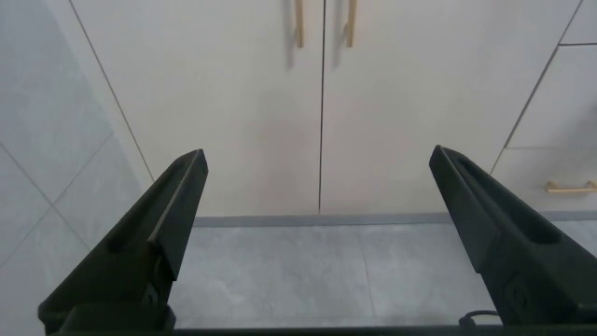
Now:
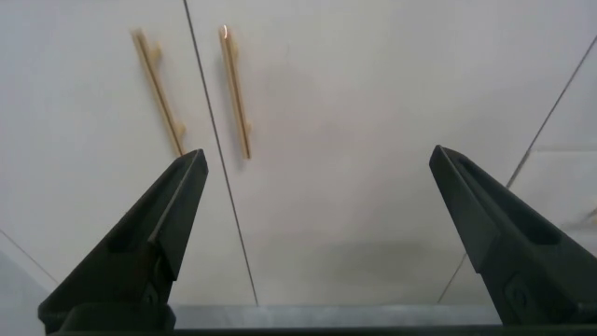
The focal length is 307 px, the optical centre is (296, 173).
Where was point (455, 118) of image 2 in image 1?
[488, 41]
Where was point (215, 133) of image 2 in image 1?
[326, 52]
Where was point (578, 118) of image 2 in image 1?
[572, 43]
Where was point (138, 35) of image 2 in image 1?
out of view
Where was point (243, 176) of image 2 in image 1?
[336, 90]
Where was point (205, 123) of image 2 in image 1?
[321, 44]
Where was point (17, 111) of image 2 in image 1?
[198, 33]
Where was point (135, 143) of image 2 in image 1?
[268, 60]
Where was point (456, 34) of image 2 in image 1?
out of view
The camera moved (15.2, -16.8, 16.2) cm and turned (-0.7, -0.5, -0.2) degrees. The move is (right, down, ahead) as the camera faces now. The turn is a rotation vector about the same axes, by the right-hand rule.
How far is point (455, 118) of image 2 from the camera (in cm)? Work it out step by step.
Same point in image 1: (488, 41)
Lens distortion: small
Without the rotation = (488, 41) rotated by (0.7, 0.5, 0.2) degrees = (493, 36)
Shift in y = 36 - 118 = -82 px
Pixels from centre = 36 - 173 = -137 px
Depth = (focal length × move down - pixels from centre × move ahead) / shift = (307 × (-16.8) - (-137) × 16.2) / (-82) = (-5157.6 - (-2219.4)) / (-82) = -2938.2 / (-82) = 35.8 cm
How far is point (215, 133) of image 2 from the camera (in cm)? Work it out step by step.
Same point in image 1: (326, 52)
Lens distortion: small
Without the rotation = (326, 52) rotated by (0.7, 0.5, 0.2) degrees = (329, 48)
Shift in x = 329 - 215 = 114 px
Pixels from centre = 329 - 296 = 33 px
Depth = (focal length × move right - pixels from centre × move ahead) / shift = (307 × 15.2 - 33 × 16.2) / 114 = (4666.4 - 534.6) / 114 = 4131.8 / 114 = 36.2 cm
